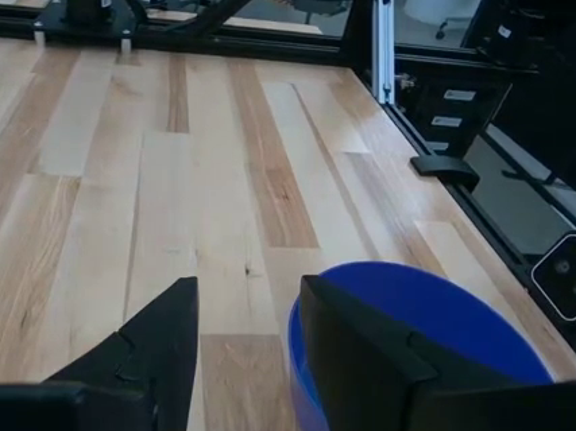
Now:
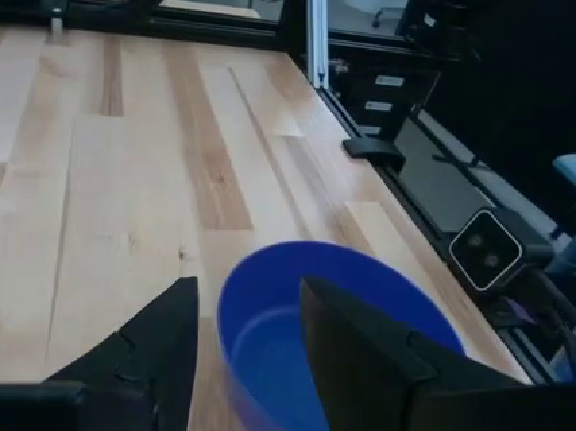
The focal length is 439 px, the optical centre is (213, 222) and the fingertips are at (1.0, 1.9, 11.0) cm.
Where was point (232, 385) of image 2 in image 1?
[299, 405]
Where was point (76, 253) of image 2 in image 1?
[145, 266]
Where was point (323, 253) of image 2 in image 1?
[393, 274]
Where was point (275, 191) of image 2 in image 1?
[341, 209]
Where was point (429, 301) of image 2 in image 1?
[511, 329]
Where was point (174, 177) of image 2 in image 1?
[238, 193]
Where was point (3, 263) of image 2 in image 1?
[78, 272]
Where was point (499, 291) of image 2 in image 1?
out of view
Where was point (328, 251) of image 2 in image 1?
[398, 272]
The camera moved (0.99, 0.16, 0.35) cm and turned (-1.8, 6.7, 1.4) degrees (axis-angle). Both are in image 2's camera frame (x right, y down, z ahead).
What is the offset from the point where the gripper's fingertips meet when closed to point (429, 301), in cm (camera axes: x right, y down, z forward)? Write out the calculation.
Same point in image 1: (511, 329)
Lens distortion: small, but the point shifts too little to triangulate reliably
Depth ≈ 23.0 cm
Right of the camera = (x - centre x) * depth / focal length = (429 - 213) * 23.0 / 439 = 11.3 cm
Down from the camera = (y - centre y) * depth / focal length = (301 - 222) * 23.0 / 439 = 4.1 cm
Offset = (right, down, depth) - fingertips = (11.3, 4.1, 23.0) - (1.0, 1.9, 11.0) = (10.3, 2.2, 12.0) cm
Between the fingers? no
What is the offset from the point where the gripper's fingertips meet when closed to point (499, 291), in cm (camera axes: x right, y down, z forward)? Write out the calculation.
Same point in image 1: out of view, so can't triangulate
Depth ≈ 28.9 cm
Right of the camera ≈ 19.1 cm
Down from the camera ≈ 4.6 cm
Offset = (right, down, depth) - fingertips = (19.1, 4.6, 28.9) - (1.0, 1.9, 11.0) = (18.1, 2.7, 17.9) cm
Between the fingers? no
